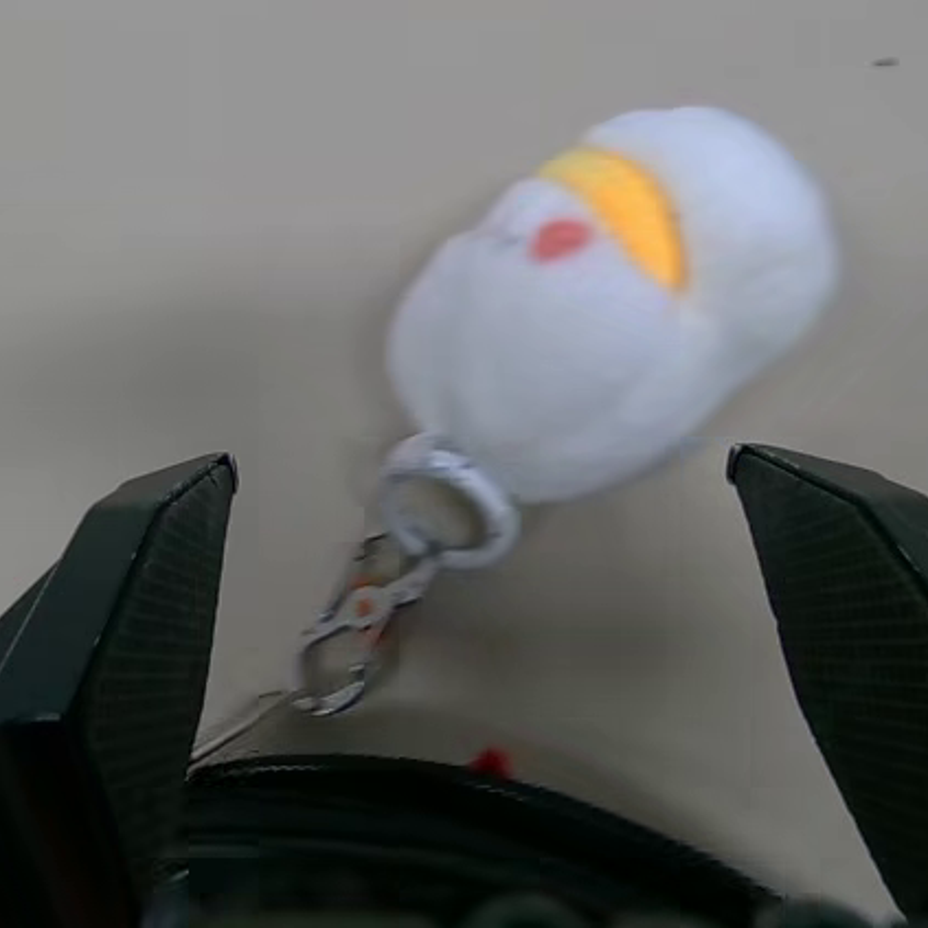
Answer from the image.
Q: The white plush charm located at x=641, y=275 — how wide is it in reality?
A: Something like 4.5cm.
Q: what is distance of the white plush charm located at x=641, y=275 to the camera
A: Estimated at 11.9cm.
